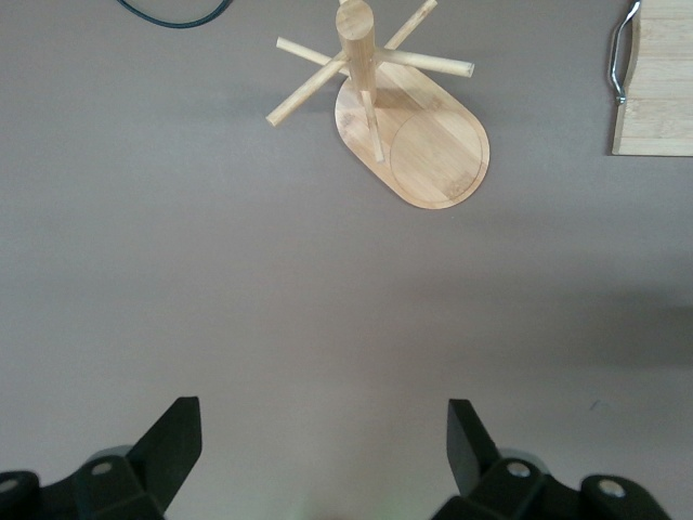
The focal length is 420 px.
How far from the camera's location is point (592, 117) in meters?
0.534

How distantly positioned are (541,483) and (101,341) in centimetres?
69.4

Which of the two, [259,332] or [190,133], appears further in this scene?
[259,332]

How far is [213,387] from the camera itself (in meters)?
0.646

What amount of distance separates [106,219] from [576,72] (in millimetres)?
664

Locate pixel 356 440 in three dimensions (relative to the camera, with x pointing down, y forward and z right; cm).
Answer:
(27.3, 65.1, 1.1)

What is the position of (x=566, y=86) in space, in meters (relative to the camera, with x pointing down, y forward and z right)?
(-0.227, 0.528, 0.275)

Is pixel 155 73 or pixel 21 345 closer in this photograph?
pixel 155 73

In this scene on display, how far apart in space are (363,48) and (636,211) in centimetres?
46.6

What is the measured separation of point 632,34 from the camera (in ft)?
1.659

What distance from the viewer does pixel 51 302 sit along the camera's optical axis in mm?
632

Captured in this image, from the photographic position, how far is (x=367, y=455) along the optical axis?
65.6 centimetres

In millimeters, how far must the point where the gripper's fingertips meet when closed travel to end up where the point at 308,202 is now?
442

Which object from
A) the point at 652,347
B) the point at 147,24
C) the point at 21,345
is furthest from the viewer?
the point at 21,345

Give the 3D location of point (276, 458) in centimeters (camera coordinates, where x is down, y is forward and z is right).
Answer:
(31.0, 66.7, -11.7)

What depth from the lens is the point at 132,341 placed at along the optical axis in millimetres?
638

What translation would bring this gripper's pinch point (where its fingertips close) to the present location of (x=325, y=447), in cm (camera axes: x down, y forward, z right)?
(22.6, 49.3, -2.8)

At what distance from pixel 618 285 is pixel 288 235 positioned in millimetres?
464

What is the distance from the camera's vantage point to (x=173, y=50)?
54.7 centimetres

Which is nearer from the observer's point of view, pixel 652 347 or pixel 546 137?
pixel 546 137

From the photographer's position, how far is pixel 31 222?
607mm

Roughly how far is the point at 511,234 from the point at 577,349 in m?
0.197

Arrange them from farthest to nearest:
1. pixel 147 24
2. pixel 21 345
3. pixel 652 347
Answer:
pixel 21 345, pixel 652 347, pixel 147 24

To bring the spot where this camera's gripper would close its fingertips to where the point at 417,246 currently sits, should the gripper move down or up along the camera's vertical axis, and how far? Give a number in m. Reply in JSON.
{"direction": "up", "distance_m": 0.088}

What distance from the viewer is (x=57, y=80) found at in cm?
56.3

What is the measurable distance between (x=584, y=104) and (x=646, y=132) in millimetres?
83

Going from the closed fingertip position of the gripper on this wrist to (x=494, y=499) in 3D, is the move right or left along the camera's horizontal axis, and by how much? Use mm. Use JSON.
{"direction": "right", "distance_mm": 42}
